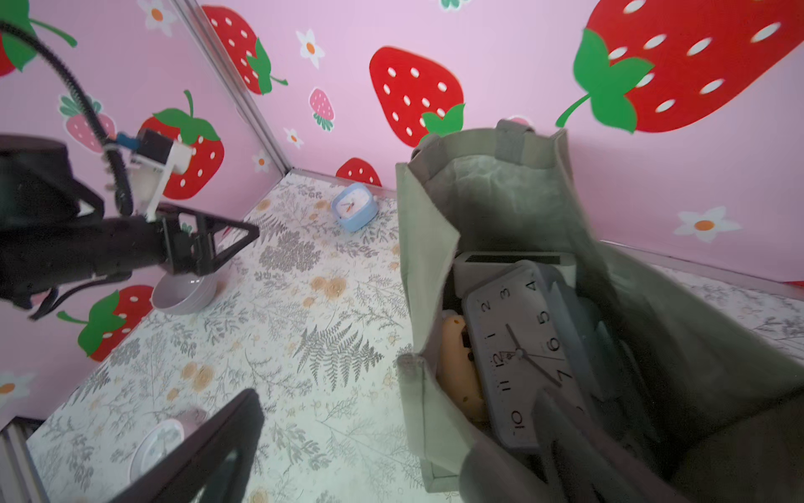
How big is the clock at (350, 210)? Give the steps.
Physical size: about 9.2 cm
Edges: (338, 221), (371, 193)
Size in pixels = sqrt((371 - 338)^2 + (221 - 193)^2) = 43 px
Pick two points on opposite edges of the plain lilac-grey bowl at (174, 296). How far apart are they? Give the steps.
Physical size: about 11.8 cm
Edges: (152, 294), (214, 293)
Size in pixels = sqrt((214 - 152)^2 + (294 - 293)^2) = 62 px
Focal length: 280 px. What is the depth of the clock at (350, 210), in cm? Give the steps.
Depth = focal length * physical size / size in pixels = 280 * 9.2 / 43 = 59.9 cm
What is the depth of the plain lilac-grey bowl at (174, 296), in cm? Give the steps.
Depth = focal length * physical size / size in pixels = 280 * 11.8 / 62 = 53.3 cm
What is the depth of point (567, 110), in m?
0.383
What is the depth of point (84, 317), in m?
0.576
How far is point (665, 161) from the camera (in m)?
0.365
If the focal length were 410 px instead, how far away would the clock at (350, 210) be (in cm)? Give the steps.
Depth = focal length * physical size / size in pixels = 410 * 9.2 / 43 = 87.7 cm
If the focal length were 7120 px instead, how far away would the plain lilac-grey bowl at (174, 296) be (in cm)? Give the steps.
Depth = focal length * physical size / size in pixels = 7120 * 11.8 / 62 = 1355.1 cm
